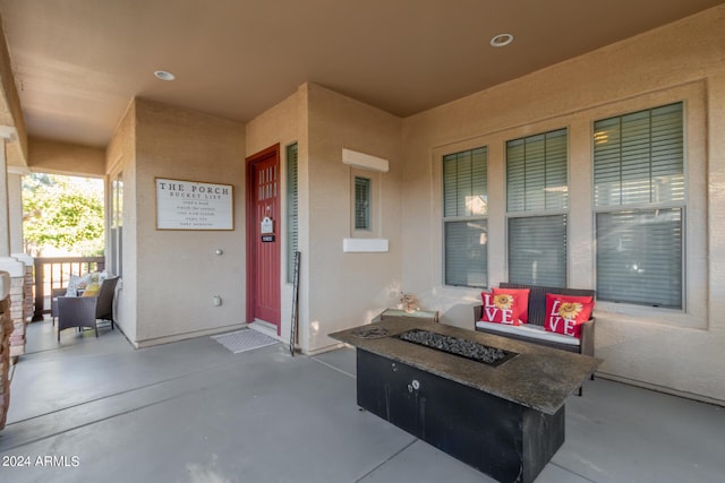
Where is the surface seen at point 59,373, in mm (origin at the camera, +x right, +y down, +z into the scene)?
(-3031, 1326, 3303)

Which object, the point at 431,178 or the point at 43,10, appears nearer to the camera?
the point at 43,10

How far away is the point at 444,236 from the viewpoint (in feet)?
15.0

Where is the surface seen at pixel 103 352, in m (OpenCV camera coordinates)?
(-3.09, 1.33, 3.95)

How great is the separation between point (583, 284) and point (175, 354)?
4.57 metres

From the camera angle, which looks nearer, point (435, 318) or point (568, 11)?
point (568, 11)

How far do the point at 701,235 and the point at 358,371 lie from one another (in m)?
3.06

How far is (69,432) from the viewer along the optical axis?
7.54ft

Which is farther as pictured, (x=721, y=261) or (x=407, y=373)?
(x=721, y=261)

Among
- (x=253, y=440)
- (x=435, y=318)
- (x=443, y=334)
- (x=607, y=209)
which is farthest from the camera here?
(x=435, y=318)

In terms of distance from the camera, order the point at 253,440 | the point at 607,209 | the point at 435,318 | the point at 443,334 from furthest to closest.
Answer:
the point at 435,318, the point at 607,209, the point at 443,334, the point at 253,440

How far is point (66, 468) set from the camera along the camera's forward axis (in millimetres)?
1940

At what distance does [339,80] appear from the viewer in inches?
149

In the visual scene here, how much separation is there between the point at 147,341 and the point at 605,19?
586 centimetres

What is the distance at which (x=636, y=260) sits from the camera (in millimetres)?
3123

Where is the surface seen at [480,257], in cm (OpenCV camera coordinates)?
(151, 20, 422)

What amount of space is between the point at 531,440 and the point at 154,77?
4658 mm

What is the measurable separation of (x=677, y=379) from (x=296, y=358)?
11.7ft

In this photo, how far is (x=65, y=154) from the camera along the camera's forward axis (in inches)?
237

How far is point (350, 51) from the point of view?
3.20 m

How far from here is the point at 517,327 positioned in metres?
3.34

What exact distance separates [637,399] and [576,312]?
2.58ft

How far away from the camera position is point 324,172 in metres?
3.99
